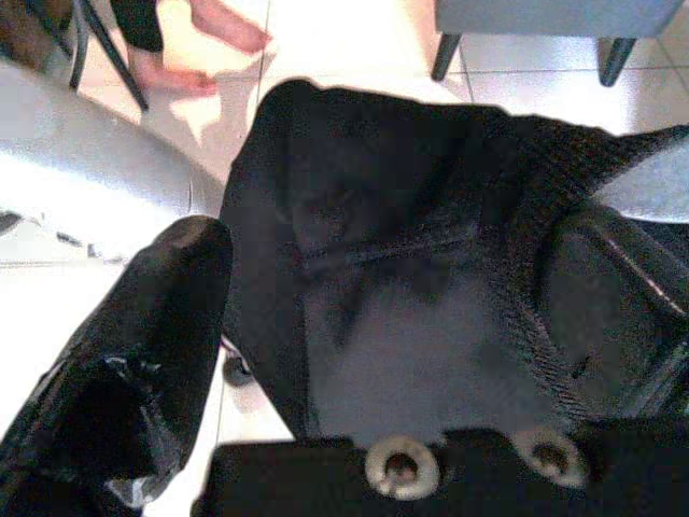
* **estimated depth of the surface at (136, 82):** 100.6 cm.
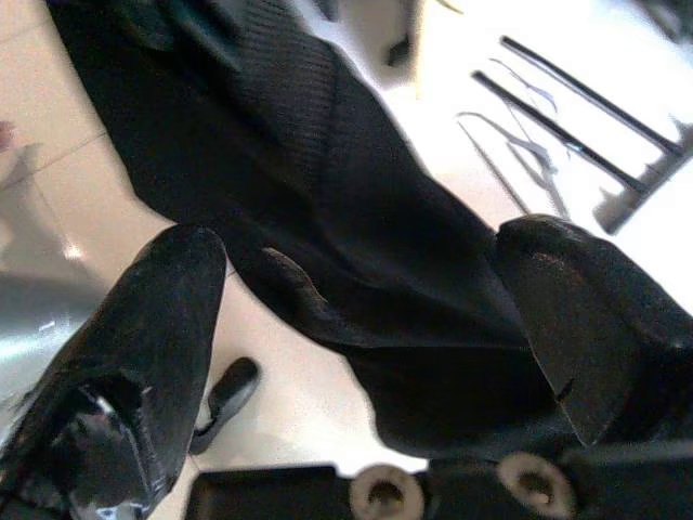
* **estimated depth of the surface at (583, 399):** 7.3 cm.
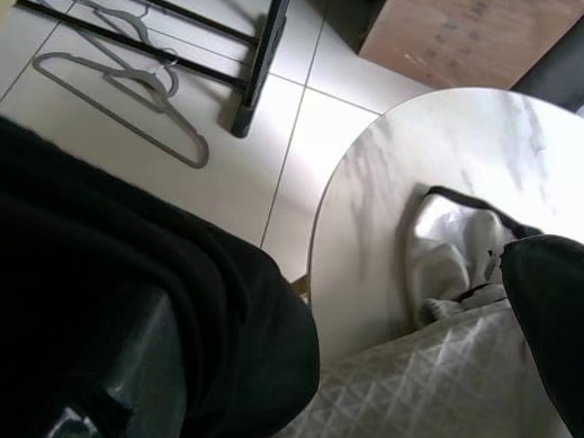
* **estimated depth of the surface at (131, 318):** 6.3 cm.
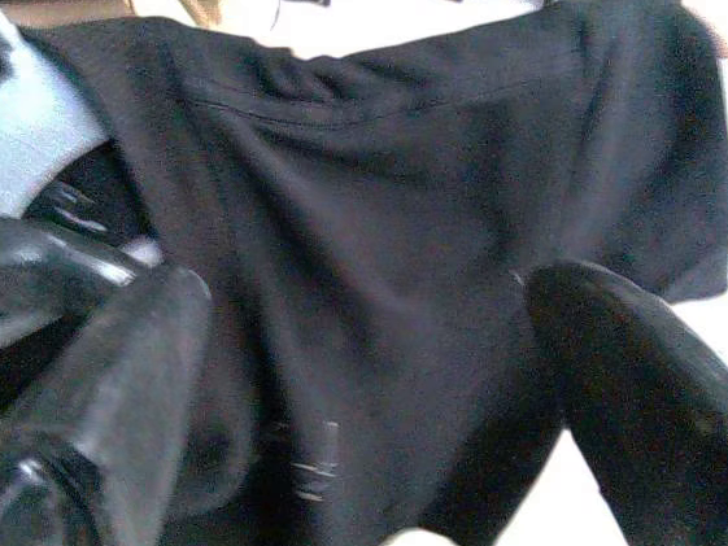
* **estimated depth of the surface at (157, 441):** 6.9 cm.
